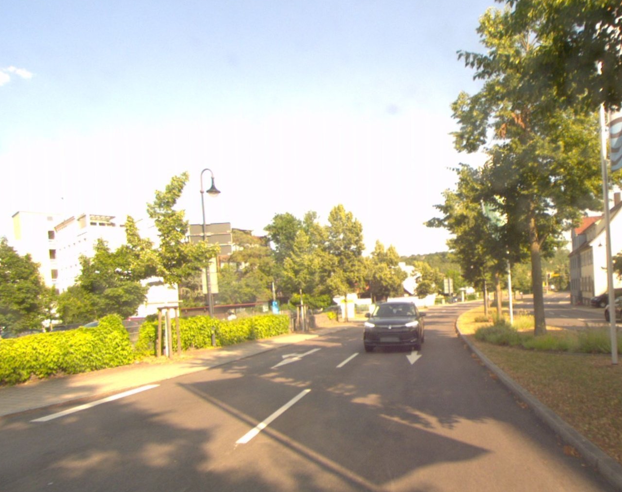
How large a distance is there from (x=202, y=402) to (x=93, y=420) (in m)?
1.63

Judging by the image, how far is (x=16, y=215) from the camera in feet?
300

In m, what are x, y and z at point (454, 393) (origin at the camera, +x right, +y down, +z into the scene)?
(2.57, 2.60, 7.28)

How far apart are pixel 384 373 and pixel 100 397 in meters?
5.86

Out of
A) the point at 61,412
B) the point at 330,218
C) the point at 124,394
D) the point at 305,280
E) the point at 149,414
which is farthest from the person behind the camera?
the point at 330,218

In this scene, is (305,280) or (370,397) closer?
(370,397)

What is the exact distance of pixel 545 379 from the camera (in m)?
7.31

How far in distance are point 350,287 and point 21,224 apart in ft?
245

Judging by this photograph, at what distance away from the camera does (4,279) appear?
93.8 ft

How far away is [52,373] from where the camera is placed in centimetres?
1118

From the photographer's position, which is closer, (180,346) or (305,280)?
(180,346)

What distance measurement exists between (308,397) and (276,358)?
6683mm

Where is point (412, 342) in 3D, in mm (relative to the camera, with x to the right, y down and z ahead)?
(3335, 3091, 13645)

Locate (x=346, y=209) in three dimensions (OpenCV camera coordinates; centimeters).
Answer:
(331, -286, 3704)

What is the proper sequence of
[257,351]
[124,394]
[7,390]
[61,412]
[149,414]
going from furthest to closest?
[257,351] > [7,390] > [124,394] > [61,412] > [149,414]

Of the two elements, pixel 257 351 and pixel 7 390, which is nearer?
pixel 7 390

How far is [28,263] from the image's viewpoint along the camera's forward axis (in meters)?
29.9

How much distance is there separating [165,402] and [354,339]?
1232cm

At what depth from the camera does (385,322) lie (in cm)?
1359

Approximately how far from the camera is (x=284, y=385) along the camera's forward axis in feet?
31.2

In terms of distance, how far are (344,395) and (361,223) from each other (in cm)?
2863

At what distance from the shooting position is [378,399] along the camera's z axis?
739cm

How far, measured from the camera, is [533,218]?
1355 cm
